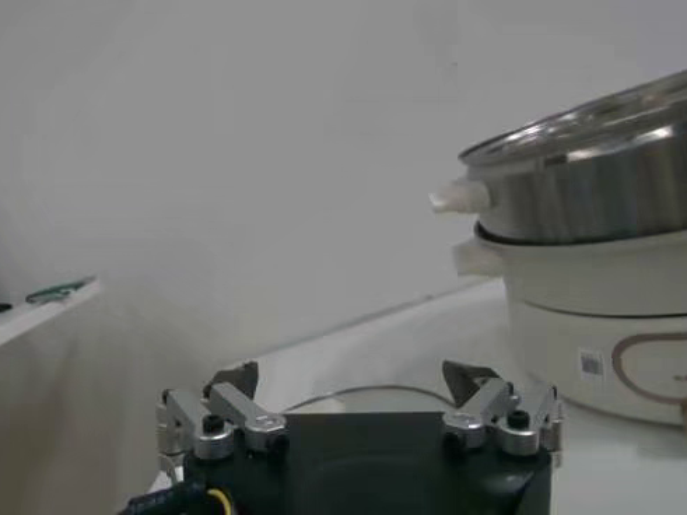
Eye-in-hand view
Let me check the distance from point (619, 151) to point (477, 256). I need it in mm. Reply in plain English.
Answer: Point (477, 256) lies at a distance from point (619, 151) of about 149 millimetres.
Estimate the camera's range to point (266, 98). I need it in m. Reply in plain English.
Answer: The distance from the camera to point (266, 98) is 0.689 metres.
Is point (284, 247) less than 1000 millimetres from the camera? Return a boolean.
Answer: true
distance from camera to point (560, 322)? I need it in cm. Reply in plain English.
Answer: From the lens, point (560, 322) is about 35.7 centimetres away.
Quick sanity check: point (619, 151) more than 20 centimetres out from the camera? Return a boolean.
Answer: true
